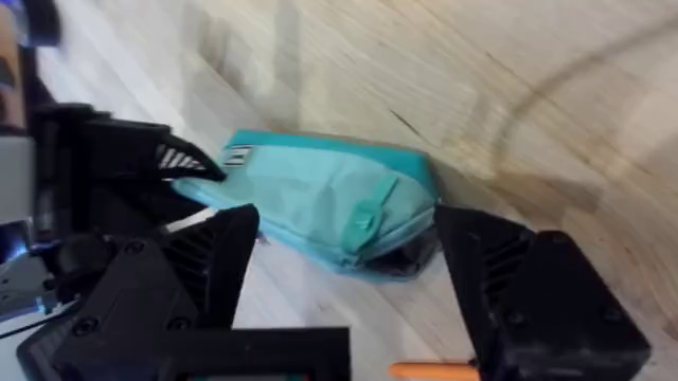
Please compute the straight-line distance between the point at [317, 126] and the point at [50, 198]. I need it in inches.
7.9
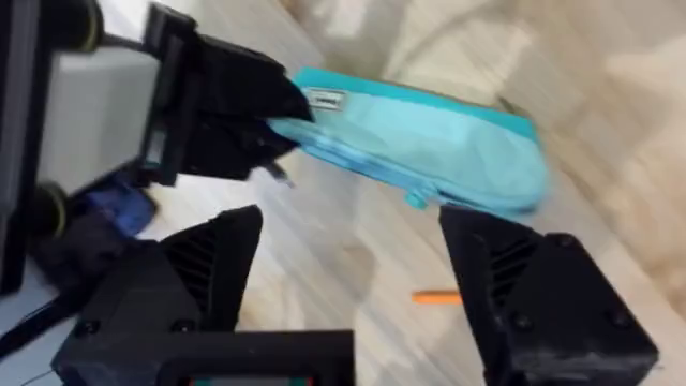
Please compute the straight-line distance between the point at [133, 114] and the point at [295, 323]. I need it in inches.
14.2
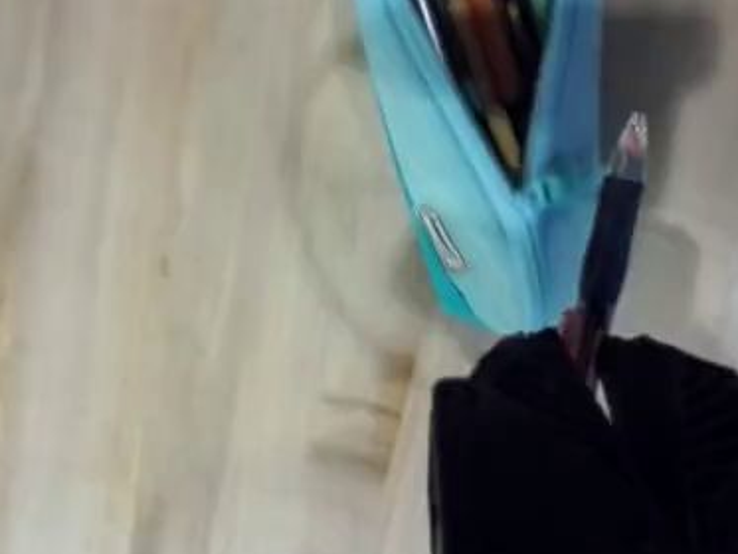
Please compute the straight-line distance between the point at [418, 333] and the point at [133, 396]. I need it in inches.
6.7
